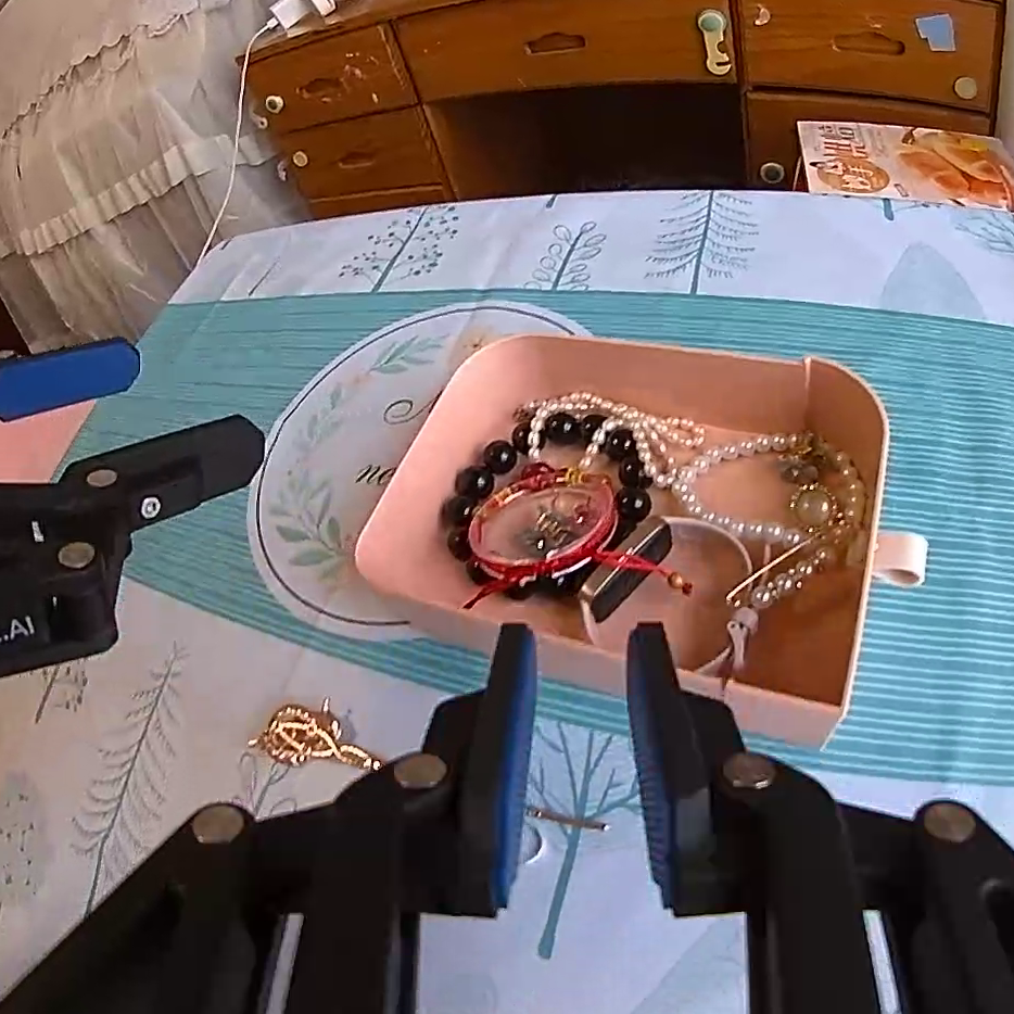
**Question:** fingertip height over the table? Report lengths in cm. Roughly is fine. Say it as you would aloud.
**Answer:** eleven centimetres

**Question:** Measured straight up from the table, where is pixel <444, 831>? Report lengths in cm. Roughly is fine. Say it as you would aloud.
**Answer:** fifteen centimetres

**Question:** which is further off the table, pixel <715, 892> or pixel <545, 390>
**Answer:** pixel <715, 892>

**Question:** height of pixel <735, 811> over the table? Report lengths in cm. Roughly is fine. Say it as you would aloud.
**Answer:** fifteen centimetres

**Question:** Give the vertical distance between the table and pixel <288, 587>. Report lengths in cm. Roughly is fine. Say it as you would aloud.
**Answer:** zero centimetres

